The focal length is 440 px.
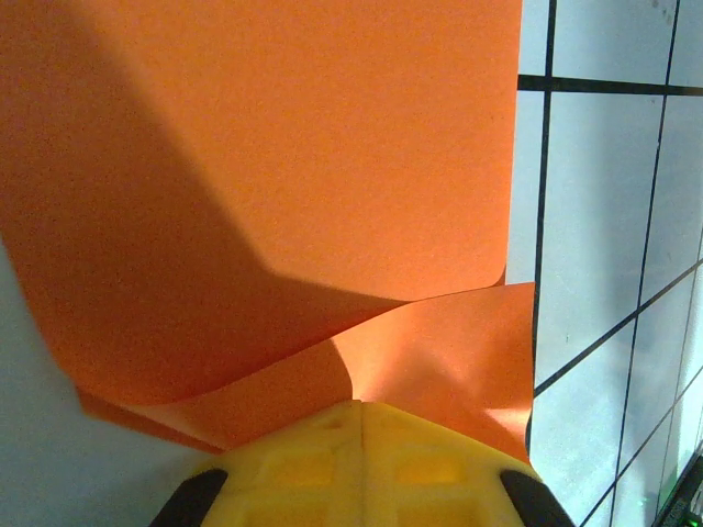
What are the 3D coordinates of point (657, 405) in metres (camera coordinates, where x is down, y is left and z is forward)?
(0.087, -0.192, 0.268)

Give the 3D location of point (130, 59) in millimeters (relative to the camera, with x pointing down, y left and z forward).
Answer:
(-26, 28, 55)

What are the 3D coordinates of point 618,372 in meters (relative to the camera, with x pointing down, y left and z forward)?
(0.051, -0.130, 0.207)

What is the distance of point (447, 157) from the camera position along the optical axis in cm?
9.8

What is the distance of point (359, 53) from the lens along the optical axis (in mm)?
78

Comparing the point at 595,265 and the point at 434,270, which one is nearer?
the point at 434,270

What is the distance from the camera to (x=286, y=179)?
2.88 inches

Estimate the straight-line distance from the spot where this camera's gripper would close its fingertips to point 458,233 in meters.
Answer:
0.050

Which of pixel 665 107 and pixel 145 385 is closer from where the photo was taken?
pixel 145 385

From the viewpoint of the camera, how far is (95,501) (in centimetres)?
6.3

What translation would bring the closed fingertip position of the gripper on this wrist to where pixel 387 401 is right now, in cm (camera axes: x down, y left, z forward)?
(-0.4, -0.7, 0.4)

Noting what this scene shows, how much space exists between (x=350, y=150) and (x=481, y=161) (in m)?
0.041

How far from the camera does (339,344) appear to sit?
8.6 cm

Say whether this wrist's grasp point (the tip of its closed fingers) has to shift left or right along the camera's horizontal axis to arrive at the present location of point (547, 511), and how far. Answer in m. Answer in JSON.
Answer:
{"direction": "right", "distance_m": 0.024}

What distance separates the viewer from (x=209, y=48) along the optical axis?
0.061 m

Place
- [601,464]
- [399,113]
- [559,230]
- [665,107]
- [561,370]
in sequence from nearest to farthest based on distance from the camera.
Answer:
[399,113] → [559,230] → [561,370] → [665,107] → [601,464]

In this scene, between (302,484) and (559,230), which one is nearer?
(302,484)

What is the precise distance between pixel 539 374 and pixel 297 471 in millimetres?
109

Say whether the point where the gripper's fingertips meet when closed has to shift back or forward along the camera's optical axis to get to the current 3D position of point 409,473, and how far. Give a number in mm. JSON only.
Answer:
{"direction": "back", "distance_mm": 23}

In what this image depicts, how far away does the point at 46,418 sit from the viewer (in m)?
0.057

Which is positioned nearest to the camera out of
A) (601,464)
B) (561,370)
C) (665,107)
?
(561,370)

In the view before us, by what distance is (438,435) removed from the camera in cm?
7.5

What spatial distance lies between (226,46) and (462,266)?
72 millimetres

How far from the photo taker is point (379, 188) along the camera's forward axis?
0.087 m

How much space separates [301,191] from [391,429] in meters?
0.045

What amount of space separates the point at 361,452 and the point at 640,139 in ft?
0.572

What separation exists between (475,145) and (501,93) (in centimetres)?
1.6
